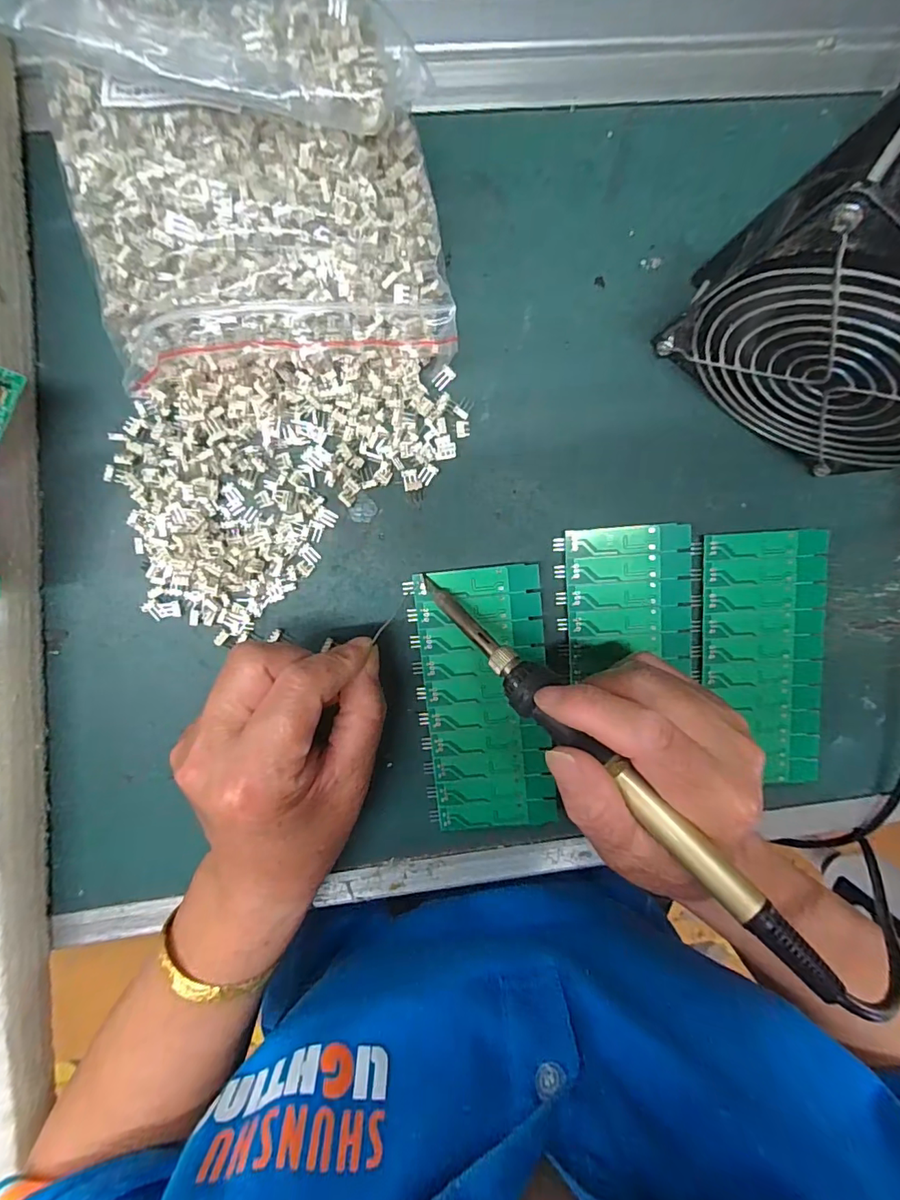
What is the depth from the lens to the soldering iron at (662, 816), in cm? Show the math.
Edge pixels: (424, 581), (845, 1005)
True size parallel to the image plane ≈ 24.0 cm
Apparent size = sqrt((845 - 424)^2 + (1005 - 581)^2) = 598 px
Focal length ≈ 510 px
Depth = focal length * true size / apparent size = 510 * 24.0 / 598 = 20.5 cm
